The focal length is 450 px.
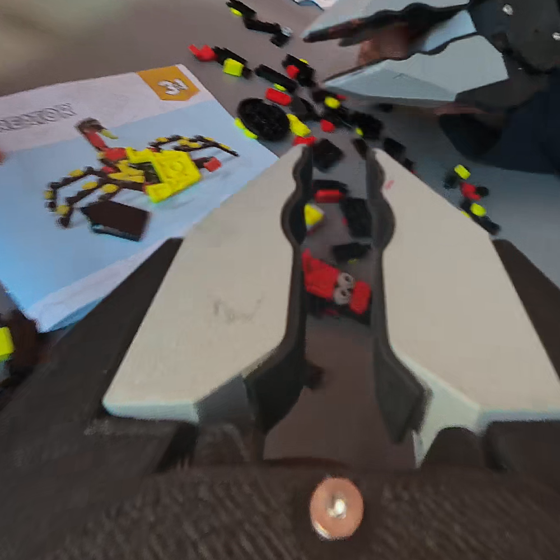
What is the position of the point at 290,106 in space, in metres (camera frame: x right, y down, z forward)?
(0.007, -0.109, 0.268)

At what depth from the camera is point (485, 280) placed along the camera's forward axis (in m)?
0.082

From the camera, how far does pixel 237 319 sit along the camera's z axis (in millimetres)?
81

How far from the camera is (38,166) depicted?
18.9 centimetres

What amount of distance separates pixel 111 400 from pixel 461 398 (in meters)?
0.050

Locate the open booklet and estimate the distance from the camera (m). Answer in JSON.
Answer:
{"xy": [48, 179], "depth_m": 0.187}

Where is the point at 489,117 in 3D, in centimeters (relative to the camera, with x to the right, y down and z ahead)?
(17.0, -13.1, 32.8)

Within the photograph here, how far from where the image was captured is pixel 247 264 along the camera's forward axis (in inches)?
3.57

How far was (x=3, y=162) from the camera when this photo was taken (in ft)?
0.604

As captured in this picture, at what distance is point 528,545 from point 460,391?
0.020 m

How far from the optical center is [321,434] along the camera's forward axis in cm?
17.7

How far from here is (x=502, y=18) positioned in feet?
0.642

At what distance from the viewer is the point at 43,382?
0.076m

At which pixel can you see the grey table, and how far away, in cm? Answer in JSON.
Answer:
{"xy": [37, 16], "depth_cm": 23.6}

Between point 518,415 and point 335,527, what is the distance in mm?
29

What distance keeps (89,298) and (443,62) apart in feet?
0.565
